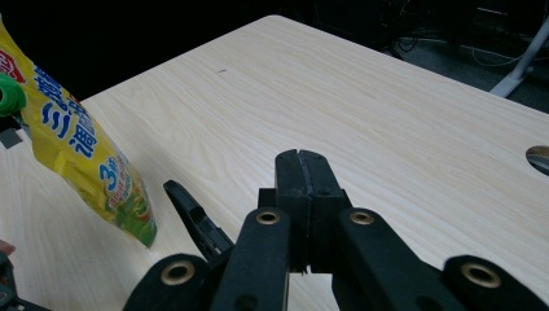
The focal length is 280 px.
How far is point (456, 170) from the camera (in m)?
0.311
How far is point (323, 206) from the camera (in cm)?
8.0
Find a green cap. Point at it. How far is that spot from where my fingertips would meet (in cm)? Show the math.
Where the fingertips would meet: at (296, 171), depth ≈ 11.2 cm
Green cap: at (14, 105), depth ≈ 15.2 cm
Ahead = object depth - fingertip depth = 15.2 - 11.2 = 4.0 cm
Right of the fingertips ≈ -14.9 cm
Down from the fingertips ≈ -3.3 cm
Straight-line distance = √(ahead² + right² + down²) = √(4.0² + (-14.9)² + (-3.3)²) = 15.8 cm
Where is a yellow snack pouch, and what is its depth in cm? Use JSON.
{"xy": [75, 149], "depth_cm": 19.9}
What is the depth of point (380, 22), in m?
1.509
